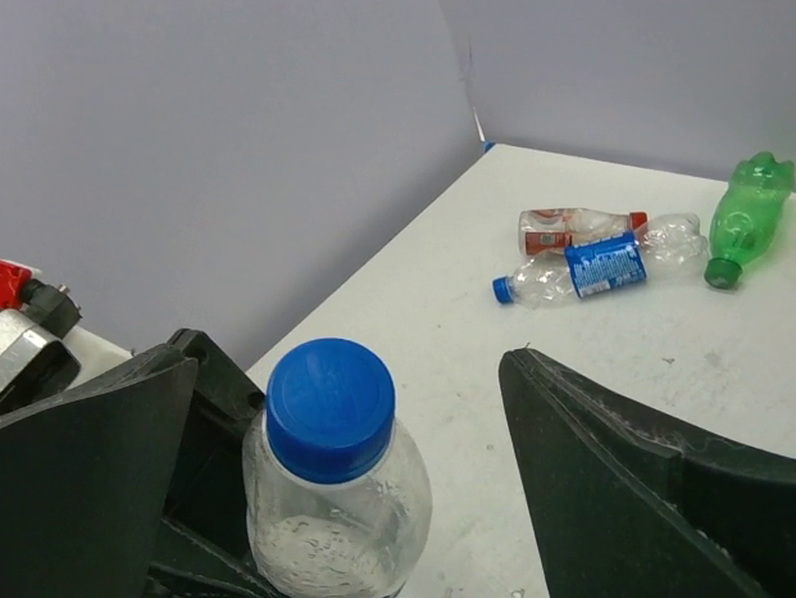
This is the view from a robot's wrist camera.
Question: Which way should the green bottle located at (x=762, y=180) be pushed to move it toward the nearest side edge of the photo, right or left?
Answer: right

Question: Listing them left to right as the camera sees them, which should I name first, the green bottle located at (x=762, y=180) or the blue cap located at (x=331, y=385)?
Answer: the blue cap

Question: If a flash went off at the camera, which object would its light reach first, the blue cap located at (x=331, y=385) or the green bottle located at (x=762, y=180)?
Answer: the blue cap

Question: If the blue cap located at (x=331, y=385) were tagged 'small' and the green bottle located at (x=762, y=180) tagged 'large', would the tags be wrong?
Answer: no

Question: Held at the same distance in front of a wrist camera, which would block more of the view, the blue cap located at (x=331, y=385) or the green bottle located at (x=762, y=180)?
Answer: the green bottle

